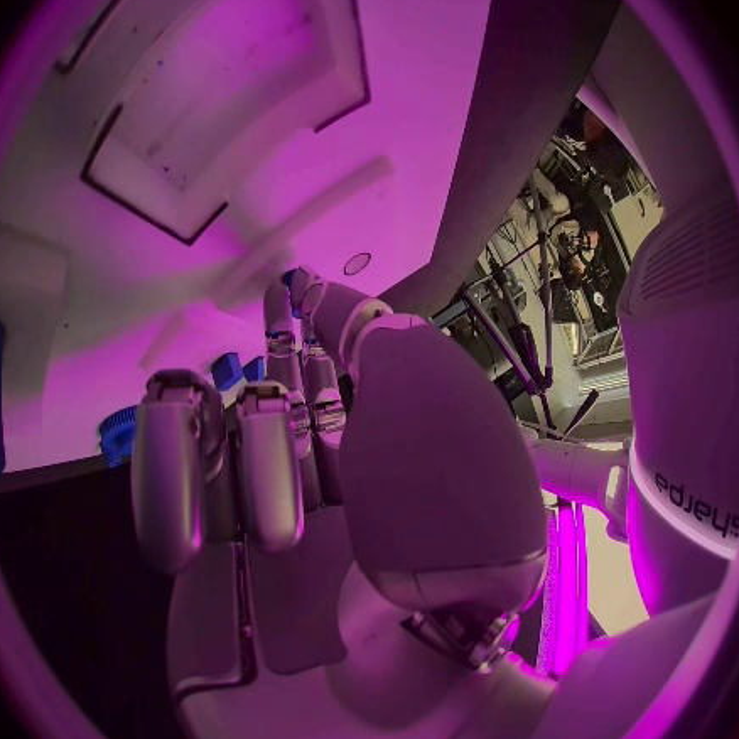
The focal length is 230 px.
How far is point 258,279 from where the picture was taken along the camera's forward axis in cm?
11.3

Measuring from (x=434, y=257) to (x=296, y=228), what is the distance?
0.204 metres

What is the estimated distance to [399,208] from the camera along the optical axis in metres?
0.136

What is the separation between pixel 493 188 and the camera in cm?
17.8

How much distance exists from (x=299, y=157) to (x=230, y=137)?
1.44 inches

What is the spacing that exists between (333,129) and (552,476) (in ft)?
1.779

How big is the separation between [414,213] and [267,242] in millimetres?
108

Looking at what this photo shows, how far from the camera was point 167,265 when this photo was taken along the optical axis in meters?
0.071

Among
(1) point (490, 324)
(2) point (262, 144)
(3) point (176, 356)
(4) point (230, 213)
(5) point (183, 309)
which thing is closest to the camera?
(2) point (262, 144)

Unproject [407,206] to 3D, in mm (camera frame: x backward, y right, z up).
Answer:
(-140, 27, 90)

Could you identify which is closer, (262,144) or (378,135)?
(262,144)

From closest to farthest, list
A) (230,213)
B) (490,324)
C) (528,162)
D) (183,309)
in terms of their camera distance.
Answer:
(230,213) → (183,309) → (528,162) → (490,324)

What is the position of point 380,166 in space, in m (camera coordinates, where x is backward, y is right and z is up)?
(-0.097, 0.006, 0.082)

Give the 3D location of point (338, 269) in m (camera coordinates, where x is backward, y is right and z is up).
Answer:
(-0.154, -0.022, 0.057)

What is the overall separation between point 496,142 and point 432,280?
0.223 metres

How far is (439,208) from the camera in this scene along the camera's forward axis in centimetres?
16.6

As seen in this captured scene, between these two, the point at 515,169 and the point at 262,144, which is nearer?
the point at 262,144

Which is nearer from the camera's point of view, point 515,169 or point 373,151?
point 373,151

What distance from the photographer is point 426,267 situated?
0.907 ft

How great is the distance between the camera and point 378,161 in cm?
9.4

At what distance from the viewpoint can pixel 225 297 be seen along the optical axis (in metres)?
0.110

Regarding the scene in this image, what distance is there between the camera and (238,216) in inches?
3.05

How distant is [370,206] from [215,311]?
0.343ft
